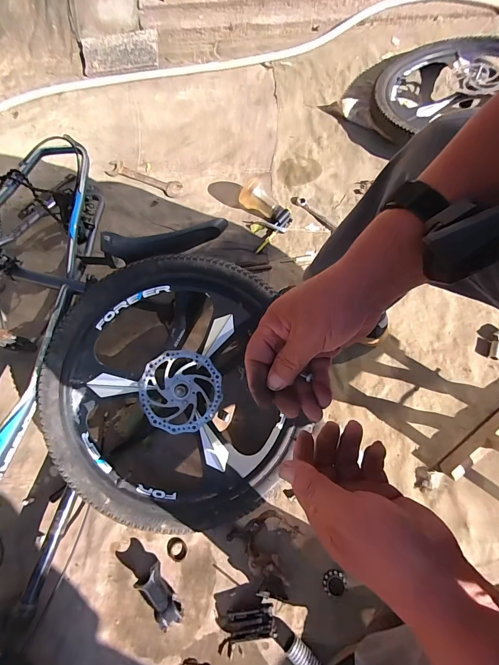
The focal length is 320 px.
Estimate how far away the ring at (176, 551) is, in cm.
63.4
